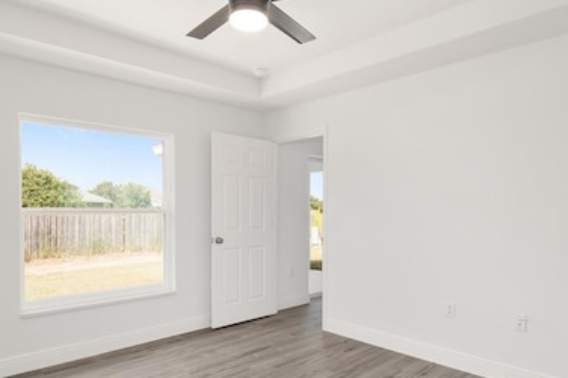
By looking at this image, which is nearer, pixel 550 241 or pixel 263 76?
pixel 550 241

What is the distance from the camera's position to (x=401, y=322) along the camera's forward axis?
3.75 meters

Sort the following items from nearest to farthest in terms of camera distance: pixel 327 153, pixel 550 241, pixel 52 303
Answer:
pixel 550 241 < pixel 52 303 < pixel 327 153

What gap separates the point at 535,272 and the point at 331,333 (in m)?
2.10

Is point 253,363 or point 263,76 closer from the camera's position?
point 253,363

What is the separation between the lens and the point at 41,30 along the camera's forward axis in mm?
3073

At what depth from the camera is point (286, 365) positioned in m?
3.35

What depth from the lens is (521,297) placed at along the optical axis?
3.02 m

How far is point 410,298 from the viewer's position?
3696mm

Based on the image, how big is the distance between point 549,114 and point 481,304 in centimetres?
155

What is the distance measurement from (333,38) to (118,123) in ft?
7.08

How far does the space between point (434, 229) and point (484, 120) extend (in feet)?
3.27

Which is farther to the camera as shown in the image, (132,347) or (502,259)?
(132,347)

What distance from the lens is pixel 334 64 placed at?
3.84 metres

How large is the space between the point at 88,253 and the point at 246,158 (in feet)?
6.60

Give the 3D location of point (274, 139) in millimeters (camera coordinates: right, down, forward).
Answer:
(-122, -610, 5178)

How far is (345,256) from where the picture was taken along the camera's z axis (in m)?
4.28

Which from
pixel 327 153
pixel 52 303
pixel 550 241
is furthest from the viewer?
pixel 327 153

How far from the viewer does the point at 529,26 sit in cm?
281

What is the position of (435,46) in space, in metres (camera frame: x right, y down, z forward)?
(1.16, -1.08, 3.13)

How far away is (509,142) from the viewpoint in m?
3.16

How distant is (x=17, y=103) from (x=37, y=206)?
2.85 ft

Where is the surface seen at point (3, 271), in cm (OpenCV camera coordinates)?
(-225, 67, 320)
